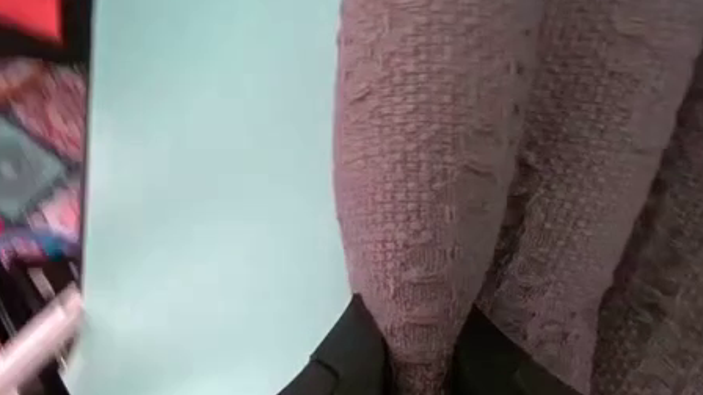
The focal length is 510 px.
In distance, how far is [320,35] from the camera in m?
0.205

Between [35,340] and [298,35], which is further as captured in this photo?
[35,340]

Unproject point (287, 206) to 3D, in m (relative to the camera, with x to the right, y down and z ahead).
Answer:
(-0.028, 0.004, 0.226)

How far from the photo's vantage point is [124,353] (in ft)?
1.182

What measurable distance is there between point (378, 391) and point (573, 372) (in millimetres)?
60

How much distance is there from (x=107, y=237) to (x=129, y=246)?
0.123 feet

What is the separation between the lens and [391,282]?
87mm

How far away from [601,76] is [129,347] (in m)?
0.353

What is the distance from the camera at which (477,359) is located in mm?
74

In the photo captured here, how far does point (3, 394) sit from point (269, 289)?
0.302m

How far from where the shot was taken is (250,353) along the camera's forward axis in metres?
0.254

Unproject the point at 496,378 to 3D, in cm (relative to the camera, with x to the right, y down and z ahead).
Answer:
(2.0, 2.5, 6.7)

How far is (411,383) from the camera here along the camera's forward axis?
8.1cm

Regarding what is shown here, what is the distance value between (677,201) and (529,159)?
4.5cm

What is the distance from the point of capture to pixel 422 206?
0.089 m

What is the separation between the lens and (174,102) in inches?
11.30

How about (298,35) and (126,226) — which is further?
(126,226)

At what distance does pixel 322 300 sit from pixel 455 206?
0.445ft

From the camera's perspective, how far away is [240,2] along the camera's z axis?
23.9 cm

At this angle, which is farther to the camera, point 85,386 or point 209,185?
point 85,386

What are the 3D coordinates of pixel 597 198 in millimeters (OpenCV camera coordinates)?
(51, 0, 105)
